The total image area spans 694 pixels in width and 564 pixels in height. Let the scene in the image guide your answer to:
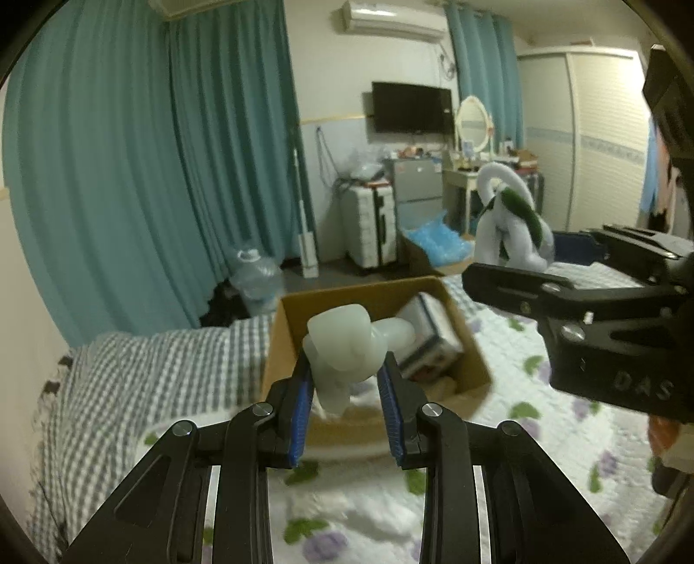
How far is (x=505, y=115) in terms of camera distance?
182.5 centimetres

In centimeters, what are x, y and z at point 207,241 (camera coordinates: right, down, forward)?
(-106.3, -38.9, 186.3)

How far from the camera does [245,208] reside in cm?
190.2

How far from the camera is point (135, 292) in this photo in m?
0.898

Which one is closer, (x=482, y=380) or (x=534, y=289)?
(x=534, y=289)

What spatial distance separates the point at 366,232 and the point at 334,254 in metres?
0.533

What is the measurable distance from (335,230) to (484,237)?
2.079 metres

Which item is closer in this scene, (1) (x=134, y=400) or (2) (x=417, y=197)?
(1) (x=134, y=400)

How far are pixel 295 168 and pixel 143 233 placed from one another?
1240 mm

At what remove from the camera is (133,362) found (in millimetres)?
399

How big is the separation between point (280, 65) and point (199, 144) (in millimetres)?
855

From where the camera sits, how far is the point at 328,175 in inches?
75.27

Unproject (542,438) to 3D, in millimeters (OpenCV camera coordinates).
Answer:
(250, 185, 230)

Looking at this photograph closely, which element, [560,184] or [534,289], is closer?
[534,289]

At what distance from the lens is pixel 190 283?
1.521 meters

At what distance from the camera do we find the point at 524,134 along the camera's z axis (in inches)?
76.74

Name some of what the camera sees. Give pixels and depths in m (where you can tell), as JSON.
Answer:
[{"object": "floral quilt", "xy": [369, 512], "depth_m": 0.215}, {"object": "water jug", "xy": [256, 278]}, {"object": "open cardboard box", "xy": [278, 347], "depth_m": 0.289}, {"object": "book-like pack", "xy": [434, 334], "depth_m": 0.260}, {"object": "grey checked blanket", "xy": [143, 382], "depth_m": 0.353}, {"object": "suitcase", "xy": [369, 226], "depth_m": 1.751}]

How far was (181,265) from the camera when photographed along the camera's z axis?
1422mm
